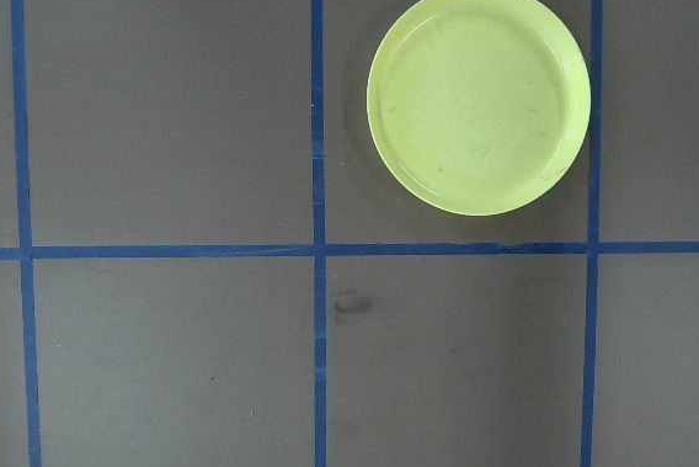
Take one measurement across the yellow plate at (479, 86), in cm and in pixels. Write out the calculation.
Actual size ≈ 18.4 cm
Opposite edges: (367, 103), (588, 103)
Apparent size = 588 - 367 = 221 px
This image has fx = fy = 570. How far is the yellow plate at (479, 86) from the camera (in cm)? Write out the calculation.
Depth = focal length × actual size / apparent size = 570 × 18.4 / 221 = 47.5 cm
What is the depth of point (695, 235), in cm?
50.2
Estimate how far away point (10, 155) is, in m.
0.467
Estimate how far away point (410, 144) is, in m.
0.479
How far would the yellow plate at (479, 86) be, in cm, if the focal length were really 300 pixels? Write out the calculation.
Depth = focal length × actual size / apparent size = 300 × 18.4 / 221 = 25.0 cm
